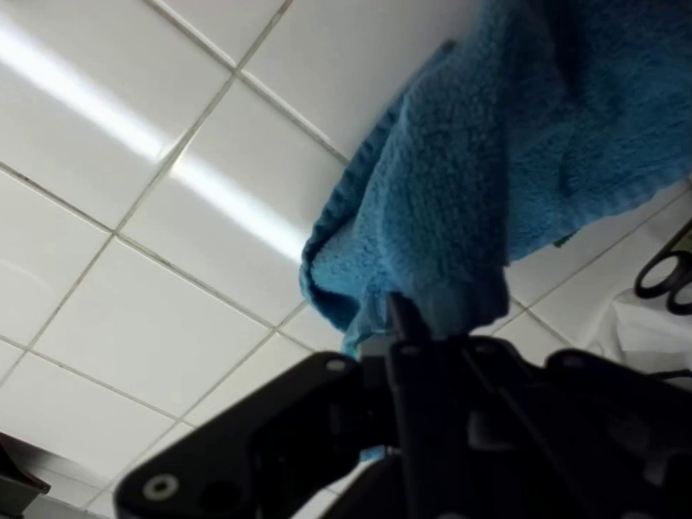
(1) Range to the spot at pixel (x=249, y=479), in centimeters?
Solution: ~8.9 centimeters
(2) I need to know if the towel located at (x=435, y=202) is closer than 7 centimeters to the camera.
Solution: no
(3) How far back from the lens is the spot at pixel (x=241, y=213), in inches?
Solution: ~11.1 inches
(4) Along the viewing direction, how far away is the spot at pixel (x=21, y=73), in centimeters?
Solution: ~23.4 centimeters
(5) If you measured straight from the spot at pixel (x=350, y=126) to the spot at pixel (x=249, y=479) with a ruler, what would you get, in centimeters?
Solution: ~19.9 centimeters
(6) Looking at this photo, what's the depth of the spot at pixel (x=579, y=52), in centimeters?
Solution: ~19.5 centimeters
